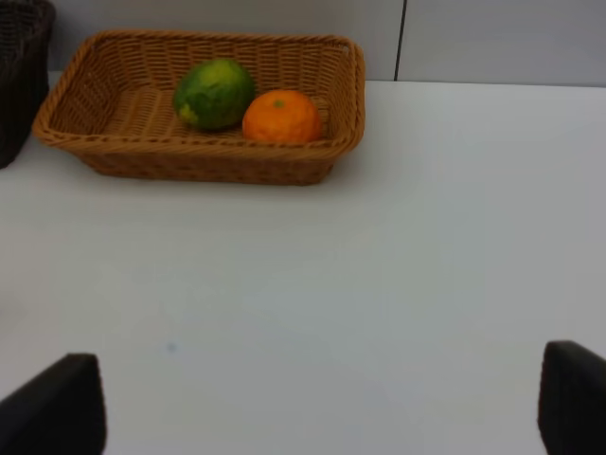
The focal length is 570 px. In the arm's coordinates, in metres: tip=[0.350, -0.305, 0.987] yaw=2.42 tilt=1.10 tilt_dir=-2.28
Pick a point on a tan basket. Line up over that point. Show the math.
Tan basket: pixel (190, 161)
Going straight down, the gripper lands: below the picture
Gap right in the picture ≈ -0.112 m
Gap up in the picture ≈ 0.335 m
Picture right, in the arm's axes = (cos(yaw), sin(yaw)) = (cos(2.42), sin(2.42)) = (-0.751, 0.661)
Picture up, in the arm's axes = (-sin(yaw), cos(yaw)) = (-0.661, -0.751)
Move = gap right · picture right + gap up · picture up = -0.112 · (-0.751, 0.661) + 0.335 · (-0.661, -0.751) = (-0.137, -0.326) m
Target = tip + move = (0.350, -0.305) + (-0.137, -0.326) = (0.213, -0.631) m
Distance to move = √((-0.137)² + (-0.326)²) = 0.354 m
Lined up already (within 0.02 m)? 0.354 ≥ 0.02, so no
